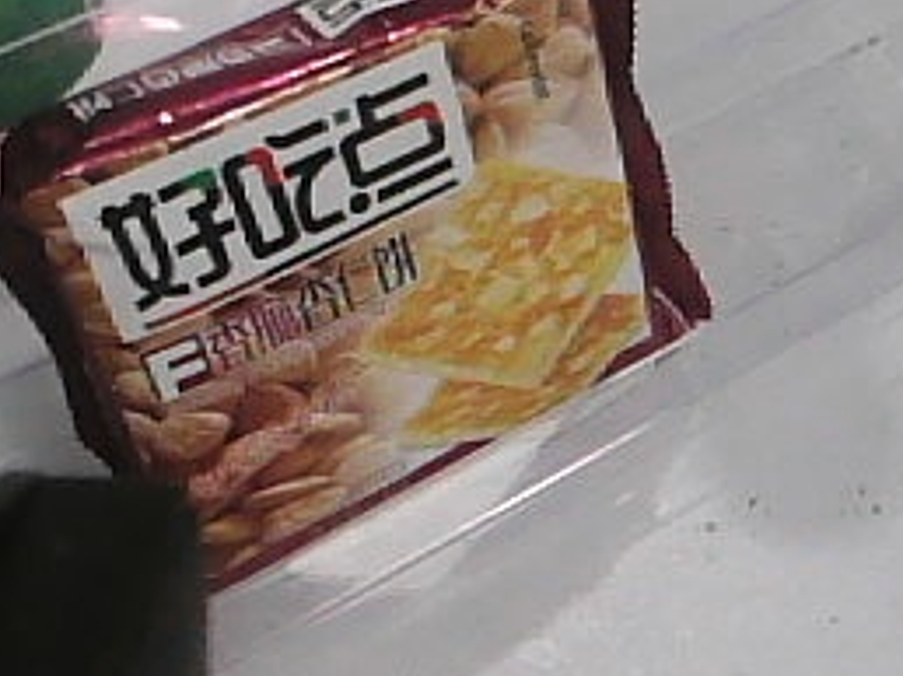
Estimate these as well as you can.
- Is the maroon snack packet located at (330,243) more than 9 in wide, edge to edge?
- No.
- Can you tell how far the maroon snack packet located at (330,243) is from the camera? Give it in inches. A rough figure will do.
- 14 in.
